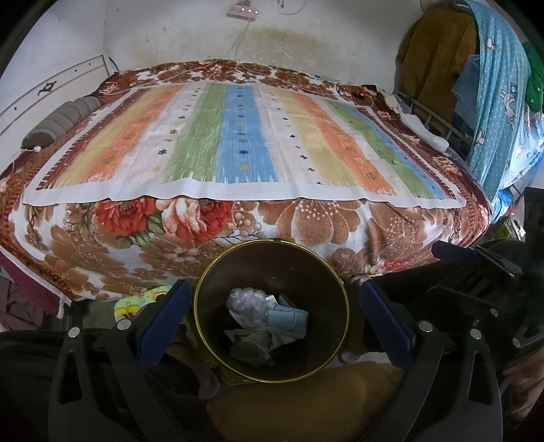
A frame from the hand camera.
distance camera to the surface at [325, 381] = 26.7 cm
distance camera to the surface at [203, 118] = 55.0 cm
distance camera to the surface at [424, 339] = 5.6 cm
distance camera to the surface at [108, 142] = 39.8 cm
distance camera to the surface at [322, 146] = 54.5 cm
distance camera to the surface at [154, 102] = 61.8 cm
depth reading for the surface at [284, 381] = 22.7 cm
the surface at [322, 146] to the surface at [284, 381] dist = 55.0 cm
